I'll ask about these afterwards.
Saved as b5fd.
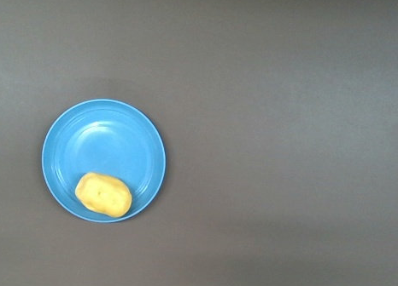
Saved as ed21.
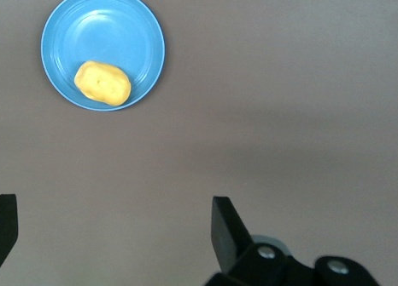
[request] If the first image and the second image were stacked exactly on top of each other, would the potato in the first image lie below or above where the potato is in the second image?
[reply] below
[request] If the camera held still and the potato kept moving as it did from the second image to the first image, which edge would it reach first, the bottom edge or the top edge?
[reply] the bottom edge
